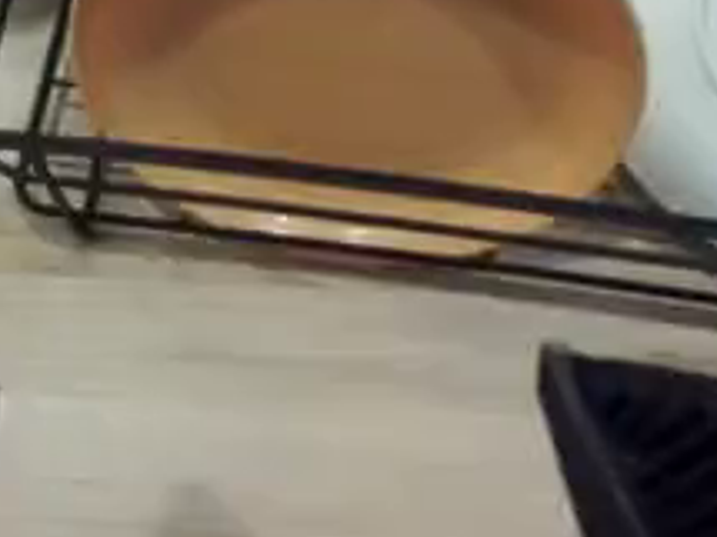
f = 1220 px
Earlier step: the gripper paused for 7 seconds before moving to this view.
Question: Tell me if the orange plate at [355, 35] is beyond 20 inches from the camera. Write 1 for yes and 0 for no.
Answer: 0

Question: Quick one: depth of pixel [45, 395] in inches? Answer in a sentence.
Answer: Pixel [45, 395] is at a depth of 16.9 inches.

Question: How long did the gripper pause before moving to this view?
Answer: It paused for 7 seconds.

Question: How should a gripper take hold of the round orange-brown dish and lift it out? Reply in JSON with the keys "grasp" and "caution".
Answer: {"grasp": "pinch the exposed rim and lift it straight up", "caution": "keep clear of the wires and avoid knocking the dish against them"}

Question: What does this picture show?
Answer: A blurry close view of a round orange-brown dish in a black wire rack on a pale surface, with a dark ridged object at the lower right and part of something white at the upper right.

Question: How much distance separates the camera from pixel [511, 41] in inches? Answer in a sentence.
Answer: The range from the camera to pixel [511, 41] is 15.1 inches.

